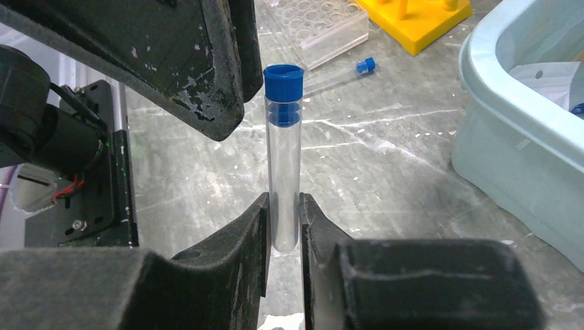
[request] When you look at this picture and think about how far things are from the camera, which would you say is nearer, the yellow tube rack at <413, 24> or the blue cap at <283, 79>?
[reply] blue cap
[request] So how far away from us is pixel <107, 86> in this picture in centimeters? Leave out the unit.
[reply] 37.9
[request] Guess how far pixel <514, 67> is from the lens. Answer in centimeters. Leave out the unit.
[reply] 20.4
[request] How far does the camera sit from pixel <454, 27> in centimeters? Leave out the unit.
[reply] 31.1
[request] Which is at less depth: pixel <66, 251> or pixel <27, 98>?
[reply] pixel <66, 251>
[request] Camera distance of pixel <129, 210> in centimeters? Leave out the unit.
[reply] 31.4
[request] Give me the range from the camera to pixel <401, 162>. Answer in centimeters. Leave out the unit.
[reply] 27.2
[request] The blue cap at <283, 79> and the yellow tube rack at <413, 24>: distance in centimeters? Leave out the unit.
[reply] 27.2
